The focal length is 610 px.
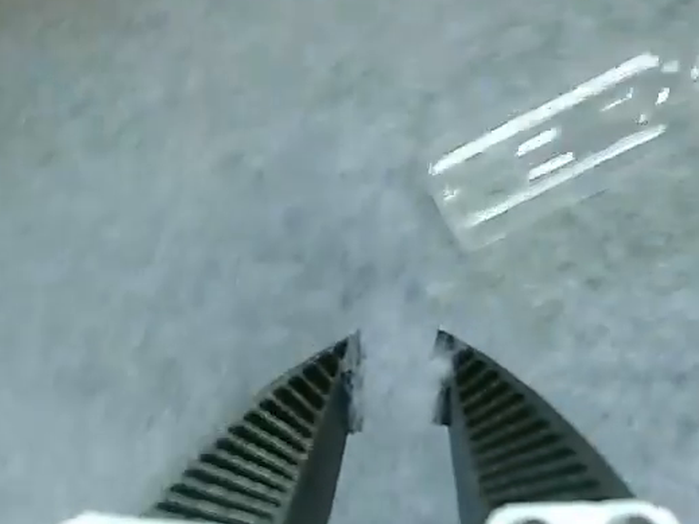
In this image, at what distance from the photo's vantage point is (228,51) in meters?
0.306

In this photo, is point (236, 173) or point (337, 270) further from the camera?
point (236, 173)

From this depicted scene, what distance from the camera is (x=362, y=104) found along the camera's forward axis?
266 millimetres

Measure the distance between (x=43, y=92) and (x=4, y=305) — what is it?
0.125 m

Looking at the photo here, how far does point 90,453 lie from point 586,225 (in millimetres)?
248

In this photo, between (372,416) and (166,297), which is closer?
(372,416)

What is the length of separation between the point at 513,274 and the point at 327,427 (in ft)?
0.431

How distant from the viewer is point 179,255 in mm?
297

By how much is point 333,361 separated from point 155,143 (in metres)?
0.230

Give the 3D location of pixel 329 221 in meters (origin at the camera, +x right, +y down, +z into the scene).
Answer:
(-0.009, -0.017, 0.263)

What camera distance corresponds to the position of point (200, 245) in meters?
0.293

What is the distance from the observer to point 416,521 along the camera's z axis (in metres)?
0.222

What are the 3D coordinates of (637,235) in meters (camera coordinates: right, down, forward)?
(0.100, -0.009, 0.206)

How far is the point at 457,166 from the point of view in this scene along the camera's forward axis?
0.241 metres

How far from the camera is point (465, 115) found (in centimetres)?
24.3

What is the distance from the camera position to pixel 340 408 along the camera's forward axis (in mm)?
121

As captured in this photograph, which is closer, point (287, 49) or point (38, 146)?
point (287, 49)
